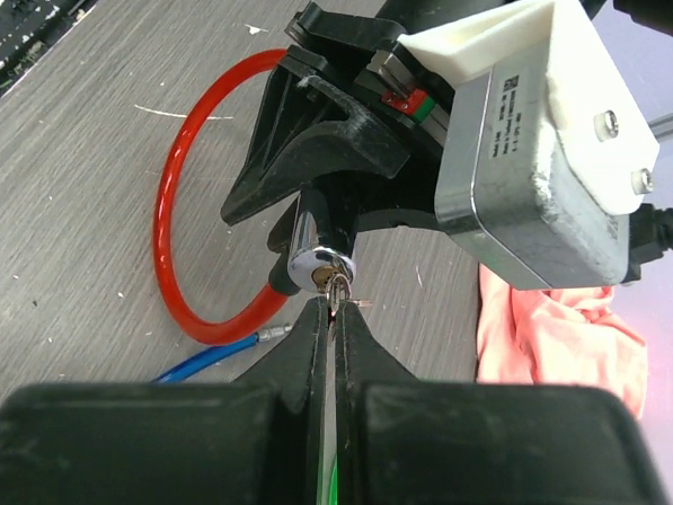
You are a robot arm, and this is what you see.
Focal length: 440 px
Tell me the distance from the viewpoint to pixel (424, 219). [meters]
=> About 0.167 meters.
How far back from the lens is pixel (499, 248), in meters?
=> About 0.092 meters.
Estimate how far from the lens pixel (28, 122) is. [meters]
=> About 0.294 meters.
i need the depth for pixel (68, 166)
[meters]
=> About 0.303 meters.
